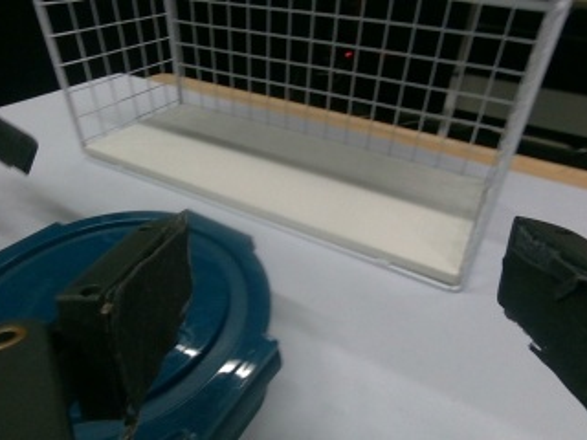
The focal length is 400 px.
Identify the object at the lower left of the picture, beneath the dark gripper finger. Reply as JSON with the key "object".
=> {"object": "round blue plastic lid"}
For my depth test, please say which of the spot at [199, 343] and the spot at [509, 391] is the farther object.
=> spot at [509, 391]
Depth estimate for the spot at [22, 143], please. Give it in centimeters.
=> 25.7
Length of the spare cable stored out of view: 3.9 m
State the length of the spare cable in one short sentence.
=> The spare cable is 3.9 m long.
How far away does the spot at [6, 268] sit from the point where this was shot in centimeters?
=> 20.2
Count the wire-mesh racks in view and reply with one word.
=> One
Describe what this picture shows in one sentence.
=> A robot's dark gripper fingers hover over a white table holding a round blue plastic object and a wire-mesh rack with a pale base.
